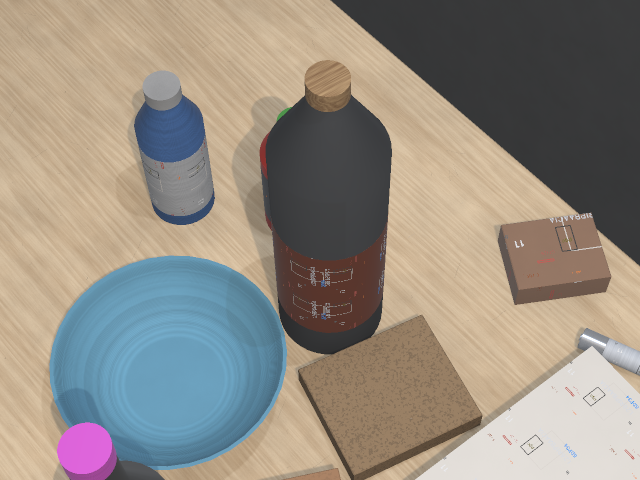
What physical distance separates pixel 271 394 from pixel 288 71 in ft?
1.176

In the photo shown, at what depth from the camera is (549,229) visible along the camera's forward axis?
1.074 meters

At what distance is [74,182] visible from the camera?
1.139m

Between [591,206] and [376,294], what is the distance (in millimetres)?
616

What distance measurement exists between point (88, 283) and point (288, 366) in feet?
0.630

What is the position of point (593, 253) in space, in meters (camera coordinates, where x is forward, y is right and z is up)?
(1.061, 0.232, -0.011)

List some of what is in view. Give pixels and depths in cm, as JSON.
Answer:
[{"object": "battery", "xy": [611, 350], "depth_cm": 102.5}]

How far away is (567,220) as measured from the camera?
1.078 m

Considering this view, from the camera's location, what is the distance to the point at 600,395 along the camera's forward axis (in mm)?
992

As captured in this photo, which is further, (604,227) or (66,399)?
(604,227)

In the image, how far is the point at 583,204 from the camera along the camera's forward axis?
1548 mm

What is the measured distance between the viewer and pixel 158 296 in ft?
3.454

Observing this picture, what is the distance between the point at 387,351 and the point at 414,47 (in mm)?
720

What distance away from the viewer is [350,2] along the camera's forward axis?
1.717 metres

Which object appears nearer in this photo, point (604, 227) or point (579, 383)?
point (579, 383)

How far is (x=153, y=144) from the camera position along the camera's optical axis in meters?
1.016

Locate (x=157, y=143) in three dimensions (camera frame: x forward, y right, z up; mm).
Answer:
(1014, -132, 78)
